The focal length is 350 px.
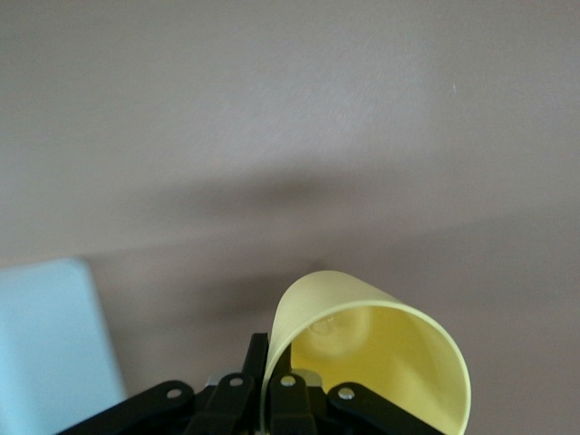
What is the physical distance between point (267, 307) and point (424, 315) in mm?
150

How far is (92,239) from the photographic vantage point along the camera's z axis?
25.0 cm

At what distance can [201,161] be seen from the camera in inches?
9.40

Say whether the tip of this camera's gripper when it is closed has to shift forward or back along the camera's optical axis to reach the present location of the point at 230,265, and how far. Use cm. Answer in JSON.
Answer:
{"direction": "forward", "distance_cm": 9.1}

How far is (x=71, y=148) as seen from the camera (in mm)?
236

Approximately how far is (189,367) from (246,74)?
8.70 inches

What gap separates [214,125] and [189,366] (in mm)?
184

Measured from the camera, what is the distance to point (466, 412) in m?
0.136

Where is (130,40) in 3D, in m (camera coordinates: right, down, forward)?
(-0.104, -0.116, 0.222)

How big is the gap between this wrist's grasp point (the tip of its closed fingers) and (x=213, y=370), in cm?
13.4

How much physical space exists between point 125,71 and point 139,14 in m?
0.036

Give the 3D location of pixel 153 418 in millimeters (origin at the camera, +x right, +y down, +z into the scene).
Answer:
(-39, 56, 99)

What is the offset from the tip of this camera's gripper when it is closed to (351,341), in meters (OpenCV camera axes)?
(0.046, 0.011, 0.051)

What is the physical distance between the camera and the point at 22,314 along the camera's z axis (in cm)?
20.2

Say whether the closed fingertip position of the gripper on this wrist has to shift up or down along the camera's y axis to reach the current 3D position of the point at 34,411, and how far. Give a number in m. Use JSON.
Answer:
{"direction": "down", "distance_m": 0.045}

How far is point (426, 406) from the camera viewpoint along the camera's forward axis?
155mm

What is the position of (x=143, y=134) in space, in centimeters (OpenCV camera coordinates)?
(-10.0, -5.8, 23.5)

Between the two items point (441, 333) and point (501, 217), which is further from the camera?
point (501, 217)

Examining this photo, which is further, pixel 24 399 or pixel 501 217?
pixel 501 217

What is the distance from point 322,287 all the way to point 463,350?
169 millimetres

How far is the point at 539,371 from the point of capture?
27.9 cm

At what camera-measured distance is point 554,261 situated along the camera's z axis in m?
0.258

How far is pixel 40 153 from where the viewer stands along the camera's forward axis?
236mm

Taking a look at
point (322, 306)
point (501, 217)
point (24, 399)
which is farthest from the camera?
point (501, 217)

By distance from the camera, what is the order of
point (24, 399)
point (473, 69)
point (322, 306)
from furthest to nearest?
1. point (473, 69)
2. point (24, 399)
3. point (322, 306)

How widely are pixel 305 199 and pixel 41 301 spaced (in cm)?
18.0
